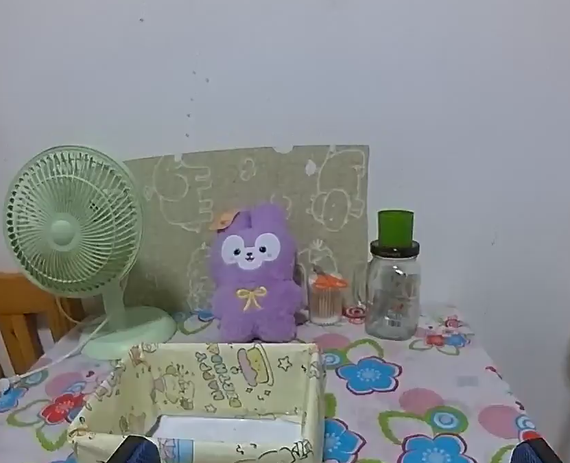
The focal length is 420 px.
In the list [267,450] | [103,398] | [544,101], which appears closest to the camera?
[267,450]

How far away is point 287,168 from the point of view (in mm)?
707

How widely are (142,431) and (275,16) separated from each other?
0.641 meters

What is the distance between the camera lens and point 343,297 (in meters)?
0.704

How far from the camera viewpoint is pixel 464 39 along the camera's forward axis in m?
0.634

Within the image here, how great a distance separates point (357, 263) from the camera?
0.728 m

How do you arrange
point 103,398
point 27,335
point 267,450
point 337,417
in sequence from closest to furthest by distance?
1. point 267,450
2. point 103,398
3. point 337,417
4. point 27,335

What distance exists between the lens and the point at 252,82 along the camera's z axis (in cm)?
68.2

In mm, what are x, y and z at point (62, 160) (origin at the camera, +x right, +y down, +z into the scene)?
(-296, -107, 505)

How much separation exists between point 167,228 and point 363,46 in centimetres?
45.9

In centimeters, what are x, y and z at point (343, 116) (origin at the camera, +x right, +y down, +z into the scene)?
(9.3, -19.4, 68.2)

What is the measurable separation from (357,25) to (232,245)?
1.374 feet

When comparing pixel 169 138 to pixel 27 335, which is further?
pixel 27 335

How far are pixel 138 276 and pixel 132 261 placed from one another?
0.691 feet

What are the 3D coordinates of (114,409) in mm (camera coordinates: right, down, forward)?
(-161, 154, 342)

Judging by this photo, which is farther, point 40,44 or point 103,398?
point 40,44

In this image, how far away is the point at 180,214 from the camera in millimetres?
736

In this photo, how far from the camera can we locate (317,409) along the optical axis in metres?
0.302

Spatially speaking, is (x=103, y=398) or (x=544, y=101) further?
(x=544, y=101)

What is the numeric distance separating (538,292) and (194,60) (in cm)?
76.0

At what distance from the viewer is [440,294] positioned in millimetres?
725

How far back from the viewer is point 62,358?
0.600 meters

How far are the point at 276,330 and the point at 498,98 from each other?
543mm
